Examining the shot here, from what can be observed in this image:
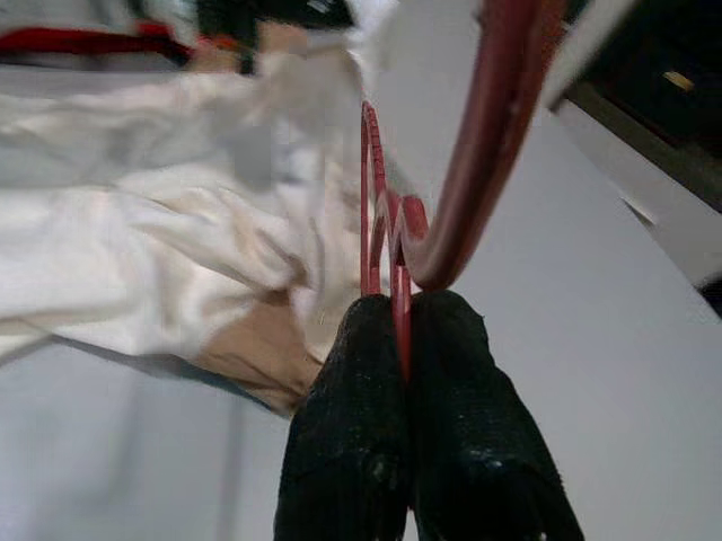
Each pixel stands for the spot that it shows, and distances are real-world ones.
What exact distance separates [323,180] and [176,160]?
0.093 m

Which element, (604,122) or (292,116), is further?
(604,122)

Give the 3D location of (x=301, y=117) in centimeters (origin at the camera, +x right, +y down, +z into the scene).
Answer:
(-4.9, -11.8, 36.3)

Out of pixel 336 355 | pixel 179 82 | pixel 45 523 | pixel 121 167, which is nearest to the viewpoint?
pixel 336 355

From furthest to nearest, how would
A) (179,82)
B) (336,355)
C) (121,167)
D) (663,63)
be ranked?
(663,63), (179,82), (121,167), (336,355)

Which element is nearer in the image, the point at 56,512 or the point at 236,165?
the point at 56,512

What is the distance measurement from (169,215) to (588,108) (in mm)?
1083

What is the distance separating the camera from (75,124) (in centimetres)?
27.5

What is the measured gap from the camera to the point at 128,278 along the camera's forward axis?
21.5cm

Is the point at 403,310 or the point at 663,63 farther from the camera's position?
the point at 663,63

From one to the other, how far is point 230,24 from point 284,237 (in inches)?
4.61

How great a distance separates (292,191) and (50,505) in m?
0.195

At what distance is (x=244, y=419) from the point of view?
0.215 m

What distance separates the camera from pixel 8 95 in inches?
10.65

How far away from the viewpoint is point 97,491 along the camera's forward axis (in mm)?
178

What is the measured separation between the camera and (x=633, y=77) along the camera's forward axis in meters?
1.009

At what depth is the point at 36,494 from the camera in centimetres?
17.1

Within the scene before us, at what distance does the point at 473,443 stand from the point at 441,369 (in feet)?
0.041

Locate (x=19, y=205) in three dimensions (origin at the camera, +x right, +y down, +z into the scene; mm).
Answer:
(-167, -29, 220)

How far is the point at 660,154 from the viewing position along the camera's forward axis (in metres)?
0.995

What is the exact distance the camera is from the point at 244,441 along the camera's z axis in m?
0.210

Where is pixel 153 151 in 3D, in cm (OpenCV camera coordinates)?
(-12.8, -7.0, 27.8)

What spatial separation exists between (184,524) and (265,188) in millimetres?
186
